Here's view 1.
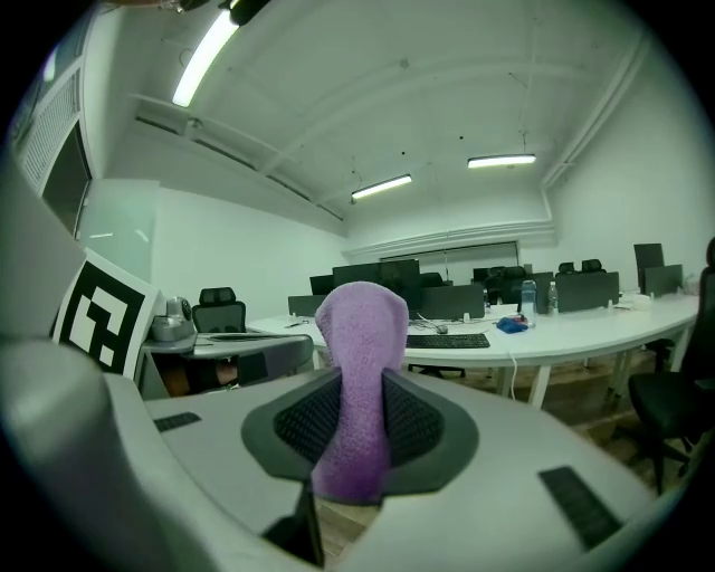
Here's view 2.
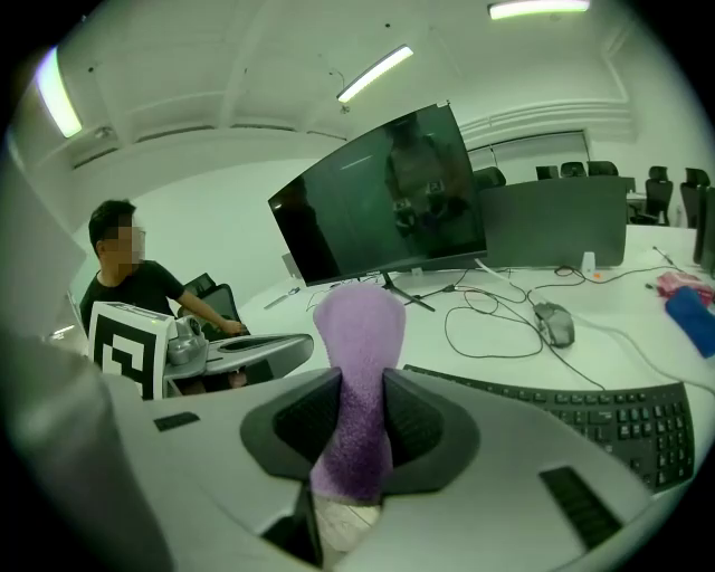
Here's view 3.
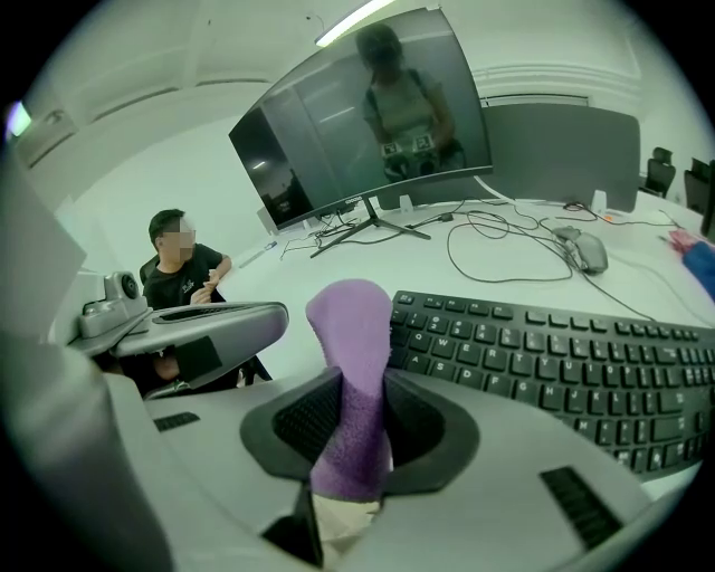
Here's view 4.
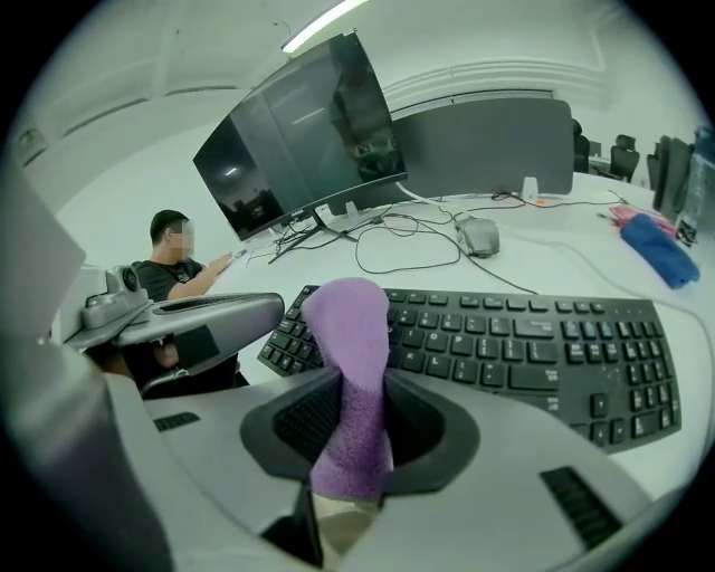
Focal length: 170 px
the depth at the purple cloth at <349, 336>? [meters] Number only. 0.11
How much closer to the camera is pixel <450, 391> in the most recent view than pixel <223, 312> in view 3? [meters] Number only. 0.02
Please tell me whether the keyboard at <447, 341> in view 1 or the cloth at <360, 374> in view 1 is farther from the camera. keyboard
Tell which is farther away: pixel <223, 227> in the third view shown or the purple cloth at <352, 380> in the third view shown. pixel <223, 227> in the third view shown
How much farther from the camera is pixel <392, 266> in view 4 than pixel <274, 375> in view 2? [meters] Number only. 0.14
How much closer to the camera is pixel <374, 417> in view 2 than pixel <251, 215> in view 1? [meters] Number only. 2.39
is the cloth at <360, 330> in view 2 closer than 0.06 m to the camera No.
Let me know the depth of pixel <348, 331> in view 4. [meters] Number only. 0.11
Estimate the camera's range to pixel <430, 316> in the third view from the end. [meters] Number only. 0.39
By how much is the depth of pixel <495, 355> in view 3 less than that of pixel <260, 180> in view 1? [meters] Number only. 2.51
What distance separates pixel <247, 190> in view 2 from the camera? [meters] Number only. 1.97
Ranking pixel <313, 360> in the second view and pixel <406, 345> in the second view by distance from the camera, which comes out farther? pixel <313, 360> in the second view
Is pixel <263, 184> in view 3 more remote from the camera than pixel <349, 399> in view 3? Yes.
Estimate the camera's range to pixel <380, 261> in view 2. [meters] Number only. 0.48
